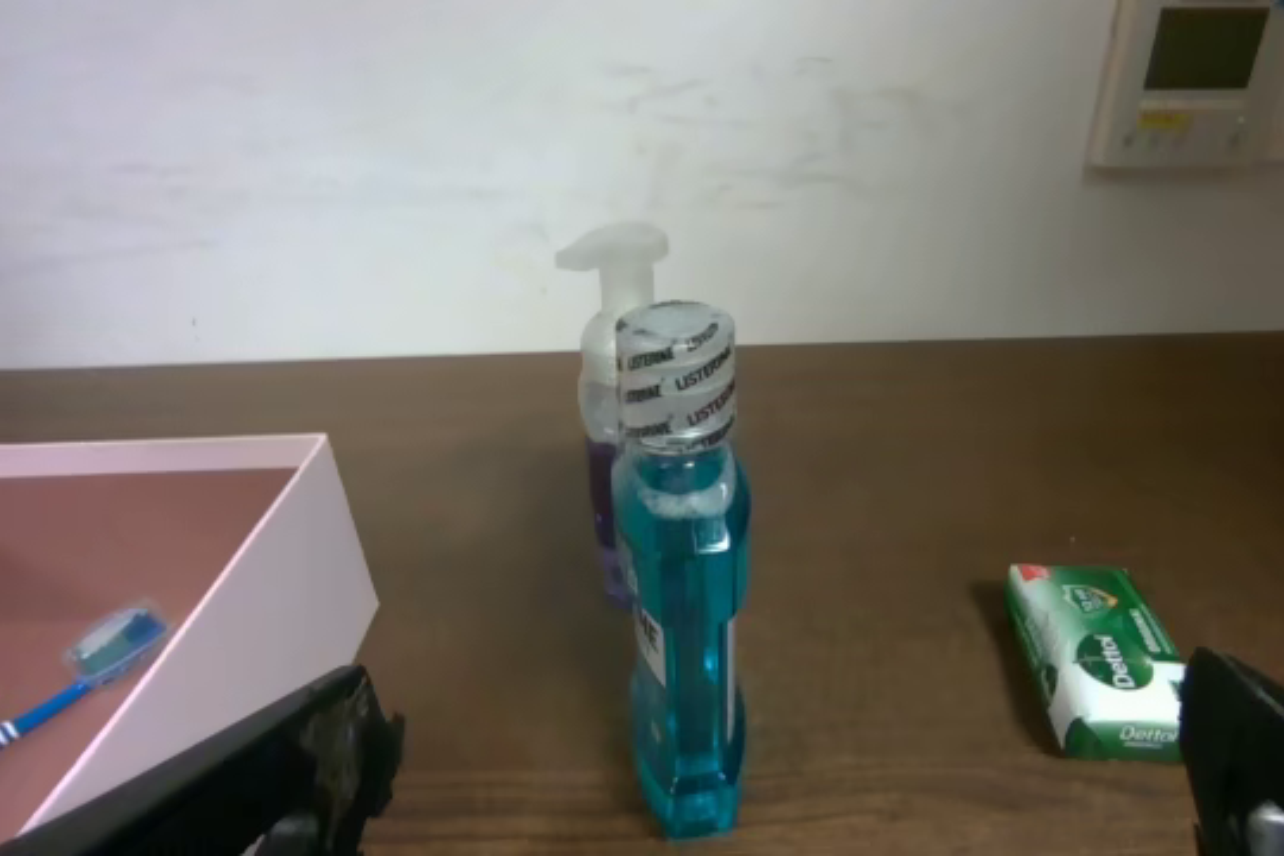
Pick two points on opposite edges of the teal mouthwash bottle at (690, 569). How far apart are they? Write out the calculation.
Real size ≈ 3.4 cm
Endpoints: (624, 569), (745, 569)
Size in the image = 745 - 624 = 121 px
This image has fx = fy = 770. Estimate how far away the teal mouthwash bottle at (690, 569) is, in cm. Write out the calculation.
Depth = focal length × real size / size in the image = 770 × 3.4 / 121 = 21.6 cm
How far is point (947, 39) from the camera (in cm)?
54.7
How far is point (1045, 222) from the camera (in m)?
0.623
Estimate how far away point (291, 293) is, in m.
0.584
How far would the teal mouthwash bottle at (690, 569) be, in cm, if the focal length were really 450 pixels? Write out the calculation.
Depth = focal length × real size / size in the image = 450 × 3.4 / 121 = 12.6 cm
